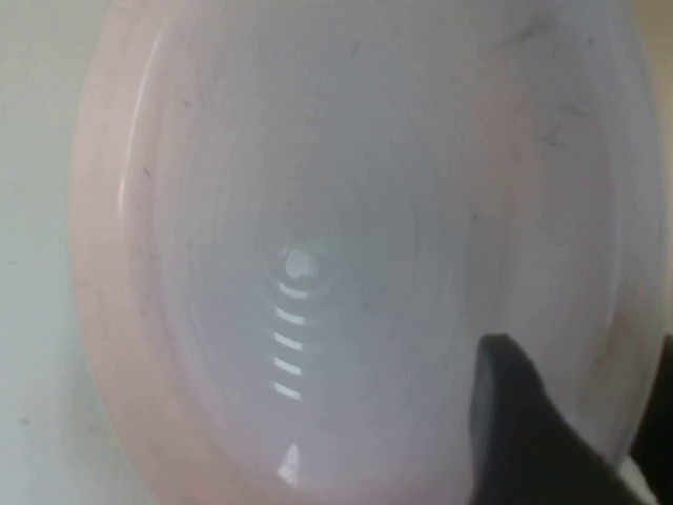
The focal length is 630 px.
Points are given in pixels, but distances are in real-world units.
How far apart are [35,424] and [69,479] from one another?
36 millimetres

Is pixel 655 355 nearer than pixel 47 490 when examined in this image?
Yes

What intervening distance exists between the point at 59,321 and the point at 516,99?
0.229 m

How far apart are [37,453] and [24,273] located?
9.3 centimetres

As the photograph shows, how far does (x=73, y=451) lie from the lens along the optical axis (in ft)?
0.967

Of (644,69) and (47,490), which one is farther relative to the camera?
(47,490)

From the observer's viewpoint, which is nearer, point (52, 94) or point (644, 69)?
point (644, 69)

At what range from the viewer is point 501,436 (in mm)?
79

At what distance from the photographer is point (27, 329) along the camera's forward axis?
0.309 metres

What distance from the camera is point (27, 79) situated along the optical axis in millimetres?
273

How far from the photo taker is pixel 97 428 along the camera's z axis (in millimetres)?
281

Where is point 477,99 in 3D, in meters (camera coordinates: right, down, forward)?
(0.036, -0.039, 0.155)

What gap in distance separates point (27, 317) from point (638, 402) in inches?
10.92

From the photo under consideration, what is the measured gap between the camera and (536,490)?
66 millimetres

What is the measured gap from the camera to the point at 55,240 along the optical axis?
285 mm

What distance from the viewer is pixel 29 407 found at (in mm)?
316

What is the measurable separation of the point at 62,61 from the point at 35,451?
0.193 meters

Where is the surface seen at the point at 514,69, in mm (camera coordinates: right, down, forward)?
(43, -44, 149)

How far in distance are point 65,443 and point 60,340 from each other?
4.9 cm

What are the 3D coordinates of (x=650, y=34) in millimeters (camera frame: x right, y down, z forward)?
(65, -46, 130)

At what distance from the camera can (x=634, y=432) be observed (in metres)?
0.114
